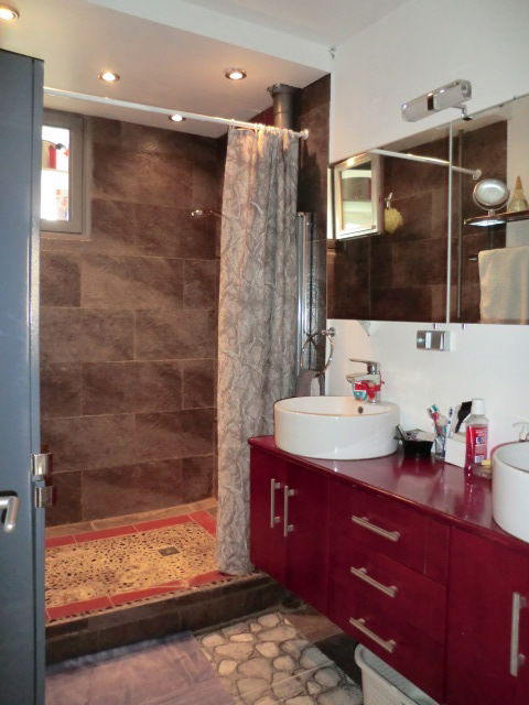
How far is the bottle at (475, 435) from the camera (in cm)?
162.6
